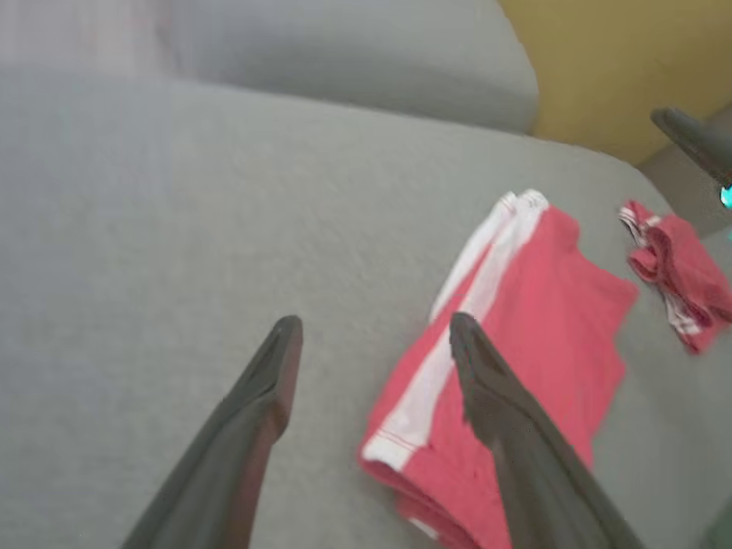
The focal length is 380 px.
1. In this picture, how far from the camera is pixel (486, 152)?
433 millimeters
2. How far back from the lens is pixel (663, 300)?
436 millimeters
3. Work out how far pixel (167, 398) is from pixel (219, 160).
173 millimeters
4. How far off is pixel (663, 300) from pixel (463, 194)?
286 millimeters
5. Estimate the distance between the camera and pixel (566, 353).
295 millimeters
6. Could you estimate how far pixel (453, 81) is from the camera?
586 millimeters
7. Along the camera's optical axis, how much farther is pixel (463, 194) than pixel (219, 160)?
86 millimeters
8. Under 500 millimeters from the camera, pixel (167, 398)? True or false?
true
